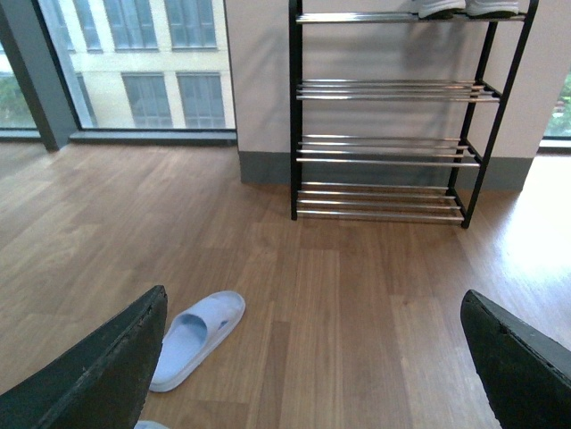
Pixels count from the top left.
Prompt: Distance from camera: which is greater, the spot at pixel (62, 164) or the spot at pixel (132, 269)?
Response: The spot at pixel (62, 164)

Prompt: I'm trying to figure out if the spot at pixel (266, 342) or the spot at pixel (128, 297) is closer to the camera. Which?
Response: The spot at pixel (266, 342)

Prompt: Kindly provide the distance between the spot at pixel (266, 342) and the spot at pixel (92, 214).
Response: 29.7 inches

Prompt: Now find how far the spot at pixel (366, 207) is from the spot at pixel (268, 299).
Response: 19.3 inches

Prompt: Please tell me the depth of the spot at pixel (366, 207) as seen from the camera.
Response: 44.3 inches

